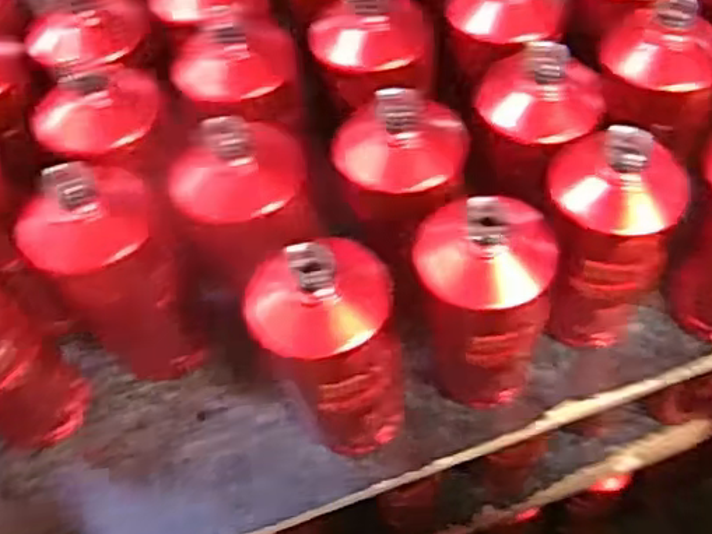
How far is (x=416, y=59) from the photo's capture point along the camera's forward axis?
23.92 inches

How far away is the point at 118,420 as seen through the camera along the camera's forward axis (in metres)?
0.666

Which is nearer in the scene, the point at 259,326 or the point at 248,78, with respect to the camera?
the point at 259,326

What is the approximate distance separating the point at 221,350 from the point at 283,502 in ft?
0.441

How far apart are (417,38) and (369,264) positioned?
202 mm

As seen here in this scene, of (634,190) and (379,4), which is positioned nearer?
(634,190)

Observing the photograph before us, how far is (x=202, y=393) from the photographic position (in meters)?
0.670

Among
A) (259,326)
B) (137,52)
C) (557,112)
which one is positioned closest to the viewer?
(259,326)

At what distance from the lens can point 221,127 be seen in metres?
0.525

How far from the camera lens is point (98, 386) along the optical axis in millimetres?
676

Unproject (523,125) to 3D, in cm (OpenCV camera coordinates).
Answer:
(11.6, -9.8, 55.7)

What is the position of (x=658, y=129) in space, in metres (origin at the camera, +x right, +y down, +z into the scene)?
(0.219, -0.100, 0.578)

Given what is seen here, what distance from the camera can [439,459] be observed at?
0.615 metres

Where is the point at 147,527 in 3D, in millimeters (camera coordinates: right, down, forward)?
(-156, 196, 642)

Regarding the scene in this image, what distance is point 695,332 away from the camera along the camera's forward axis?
2.059 ft

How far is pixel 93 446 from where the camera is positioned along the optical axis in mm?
663

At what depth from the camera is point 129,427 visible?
66.4 centimetres

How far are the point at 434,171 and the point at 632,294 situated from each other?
16.4 centimetres

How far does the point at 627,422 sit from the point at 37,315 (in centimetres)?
56.9

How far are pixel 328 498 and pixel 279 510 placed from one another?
0.038 metres

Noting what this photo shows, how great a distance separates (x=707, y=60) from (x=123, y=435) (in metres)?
0.519

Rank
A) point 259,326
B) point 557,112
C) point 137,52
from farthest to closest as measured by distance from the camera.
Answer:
point 137,52, point 557,112, point 259,326

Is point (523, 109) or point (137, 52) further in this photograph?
point (137, 52)
